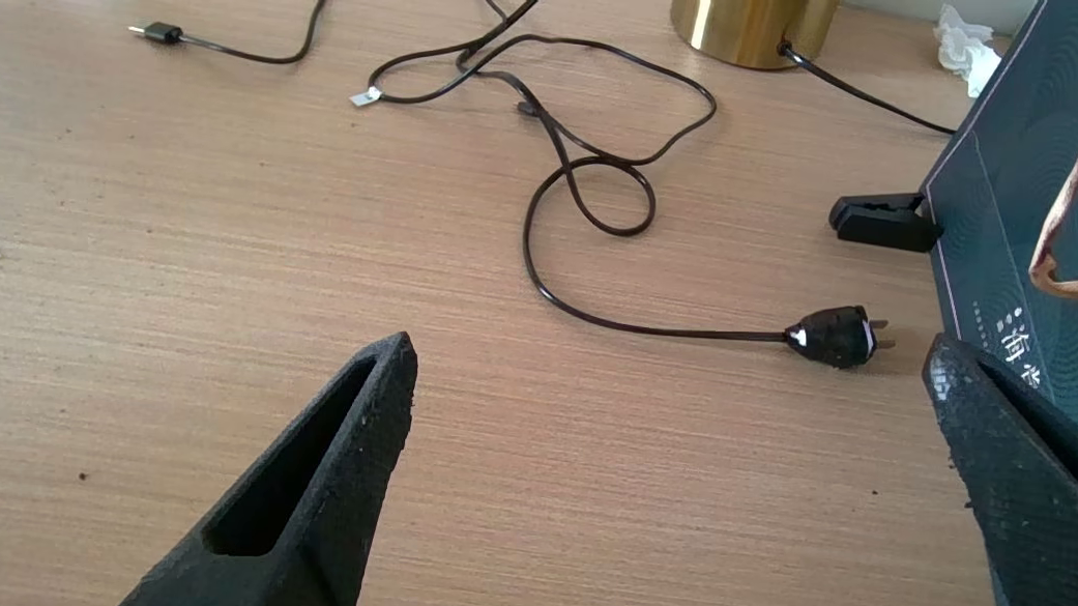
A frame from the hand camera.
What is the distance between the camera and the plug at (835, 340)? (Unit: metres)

0.365 metres.

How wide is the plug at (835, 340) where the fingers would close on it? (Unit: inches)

1.3 inches.

